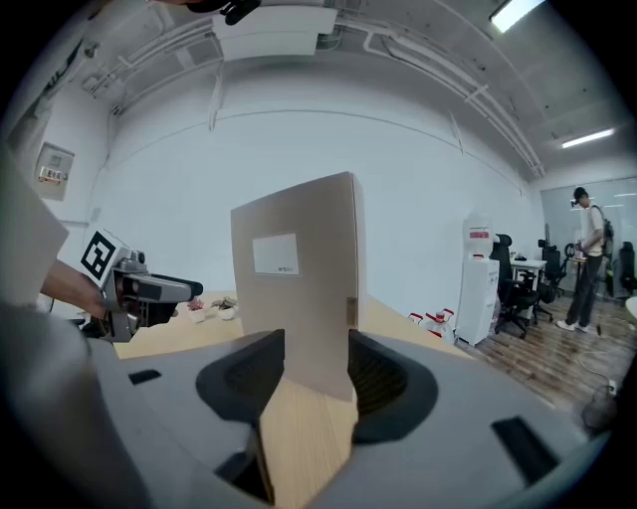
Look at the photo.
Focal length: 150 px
Prompt: Where along the depth axis is the spot at (298, 121), counting from the camera, in cm? Roughly is fine. Don't use digits.
Response: Ninety-one centimetres.

Prompt: Give me the range from the camera to the box at (299, 274). Use cm. Roughly is fine. Don't use digits.
Response: Nineteen centimetres.

Prompt: distance camera the spot at (200, 240)
Use cm. Roughly is fine. Don't use digits.
Response: Eighty-six centimetres.

Prompt: How far from the camera would you say the spot at (455, 265) is, in cm? Roughly is fine. Don't use digits.
Response: One hundred fifteen centimetres.

